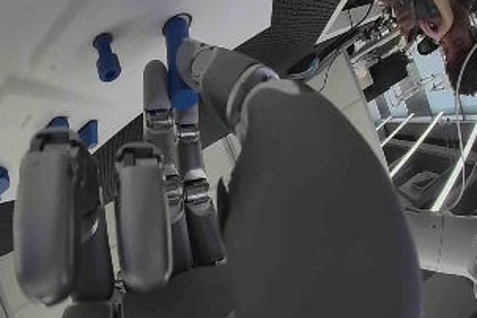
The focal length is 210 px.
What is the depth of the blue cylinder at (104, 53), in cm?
10.5
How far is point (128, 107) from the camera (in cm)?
21.2
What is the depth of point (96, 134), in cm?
18.5
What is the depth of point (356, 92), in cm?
143.9
